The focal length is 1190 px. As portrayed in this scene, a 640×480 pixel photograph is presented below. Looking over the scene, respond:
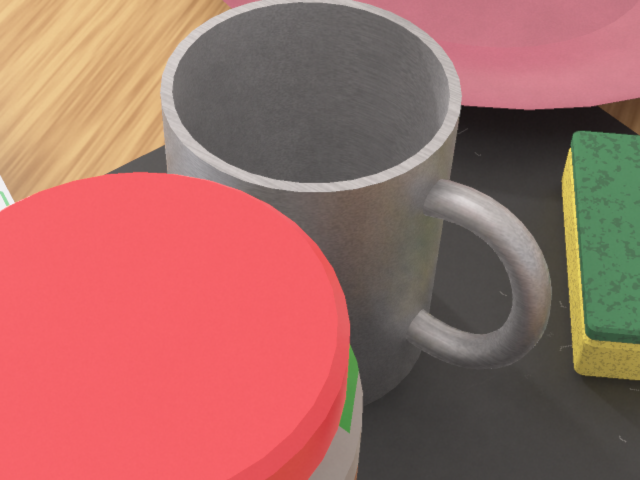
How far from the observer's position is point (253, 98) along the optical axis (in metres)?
0.348

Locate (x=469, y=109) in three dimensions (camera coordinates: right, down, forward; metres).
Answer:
(0.055, -0.048, 0.441)

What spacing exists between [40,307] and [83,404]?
0.065 feet

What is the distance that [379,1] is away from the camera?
0.478m

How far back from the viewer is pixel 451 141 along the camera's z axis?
29.8 cm

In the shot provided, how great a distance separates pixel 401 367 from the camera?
0.351 meters

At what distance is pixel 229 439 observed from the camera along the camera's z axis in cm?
16.7

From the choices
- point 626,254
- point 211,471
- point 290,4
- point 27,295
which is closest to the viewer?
point 211,471

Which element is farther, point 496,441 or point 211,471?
point 496,441

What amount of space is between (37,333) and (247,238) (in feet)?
0.120

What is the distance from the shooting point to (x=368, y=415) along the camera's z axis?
348 millimetres

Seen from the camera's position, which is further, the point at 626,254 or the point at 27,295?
the point at 626,254

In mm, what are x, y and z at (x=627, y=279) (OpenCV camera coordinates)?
(92, 12, 355)

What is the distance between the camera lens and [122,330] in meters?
0.179

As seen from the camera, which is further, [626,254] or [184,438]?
[626,254]

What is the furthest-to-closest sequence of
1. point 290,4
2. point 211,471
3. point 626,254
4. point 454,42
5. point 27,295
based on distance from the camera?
point 454,42 → point 626,254 → point 290,4 → point 27,295 → point 211,471

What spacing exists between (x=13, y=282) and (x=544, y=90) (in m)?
0.278

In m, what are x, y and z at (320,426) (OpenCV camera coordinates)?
(0.000, 0.027, 0.172)

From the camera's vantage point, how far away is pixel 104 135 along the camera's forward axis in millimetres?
430

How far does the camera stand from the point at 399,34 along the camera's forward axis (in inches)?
12.78

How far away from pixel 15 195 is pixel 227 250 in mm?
236

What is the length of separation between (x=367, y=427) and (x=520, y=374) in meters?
0.051

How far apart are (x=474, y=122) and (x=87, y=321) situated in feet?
0.911
